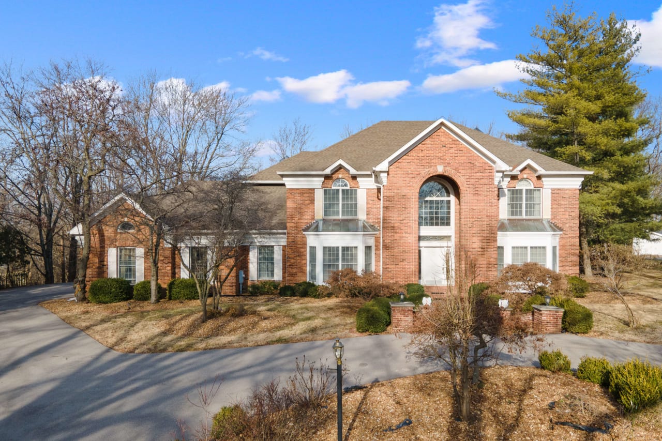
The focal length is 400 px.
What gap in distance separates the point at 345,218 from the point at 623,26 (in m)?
20.2

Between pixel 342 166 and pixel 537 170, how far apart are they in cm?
1057

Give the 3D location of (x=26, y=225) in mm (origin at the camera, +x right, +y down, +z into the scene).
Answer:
(-25062, 383, 32875)

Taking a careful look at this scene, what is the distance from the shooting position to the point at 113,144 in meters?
18.6

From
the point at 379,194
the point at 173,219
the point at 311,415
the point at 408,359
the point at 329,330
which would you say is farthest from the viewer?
the point at 379,194

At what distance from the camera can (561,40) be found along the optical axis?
24.2 metres

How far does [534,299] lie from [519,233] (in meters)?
7.08

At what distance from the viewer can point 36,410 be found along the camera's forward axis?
7.84 metres

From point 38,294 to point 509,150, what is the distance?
2862cm

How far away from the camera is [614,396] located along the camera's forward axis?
24.8ft

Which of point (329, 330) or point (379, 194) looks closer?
point (329, 330)

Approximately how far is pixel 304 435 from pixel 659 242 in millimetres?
61235

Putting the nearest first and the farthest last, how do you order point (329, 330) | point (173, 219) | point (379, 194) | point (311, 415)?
point (311, 415), point (329, 330), point (173, 219), point (379, 194)

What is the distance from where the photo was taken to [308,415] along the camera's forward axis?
7.04 metres

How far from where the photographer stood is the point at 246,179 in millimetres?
17094

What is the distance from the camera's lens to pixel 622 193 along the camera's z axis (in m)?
23.6

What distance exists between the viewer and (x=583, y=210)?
77.7ft

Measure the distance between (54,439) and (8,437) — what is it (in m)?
0.82

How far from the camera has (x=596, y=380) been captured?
323 inches

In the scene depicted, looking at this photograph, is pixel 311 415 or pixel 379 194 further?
pixel 379 194

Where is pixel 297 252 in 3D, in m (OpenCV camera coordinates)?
(-1.78, 1.71, 21.34)

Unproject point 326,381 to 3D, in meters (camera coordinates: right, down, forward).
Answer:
(-0.10, 3.17, 7.86)

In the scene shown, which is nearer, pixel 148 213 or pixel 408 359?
pixel 408 359
